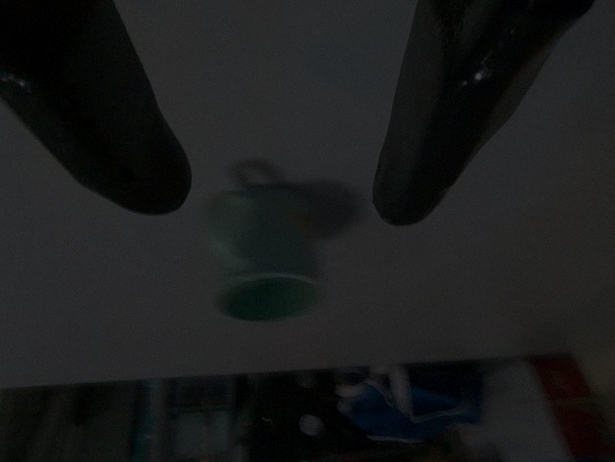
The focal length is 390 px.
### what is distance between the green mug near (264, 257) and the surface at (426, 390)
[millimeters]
700

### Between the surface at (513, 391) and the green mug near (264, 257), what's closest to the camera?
green mug near (264, 257)

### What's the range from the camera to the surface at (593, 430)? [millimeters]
844

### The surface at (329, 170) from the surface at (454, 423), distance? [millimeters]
782

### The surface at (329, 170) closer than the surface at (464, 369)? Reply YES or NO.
YES.

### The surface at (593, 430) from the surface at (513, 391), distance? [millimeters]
160

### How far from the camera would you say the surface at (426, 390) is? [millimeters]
814

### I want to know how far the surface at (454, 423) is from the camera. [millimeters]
843

